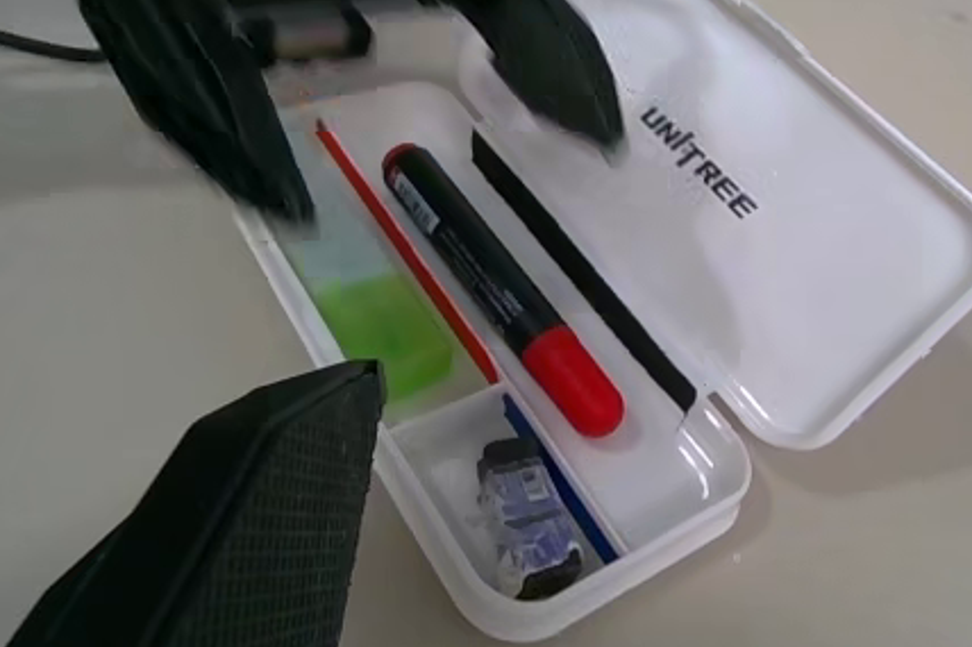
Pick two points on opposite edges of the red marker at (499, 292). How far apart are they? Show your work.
Actual size ≈ 1.8 cm
Endpoints: (479, 308), (526, 272)
Apparent size = √((526 - 479)² + (308 - 272)²) = 59 px
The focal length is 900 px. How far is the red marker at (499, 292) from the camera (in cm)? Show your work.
Distance from the camera = focal length · actual size / apparent size = 900 · 1.8 / 59 = 27.5 cm
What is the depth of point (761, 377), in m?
0.260
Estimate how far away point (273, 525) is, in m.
0.071
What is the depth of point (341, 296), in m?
0.259
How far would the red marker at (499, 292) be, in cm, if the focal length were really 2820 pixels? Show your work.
Distance from the camera = focal length · actual size / apparent size = 2820 · 1.8 / 59 = 86.0 cm
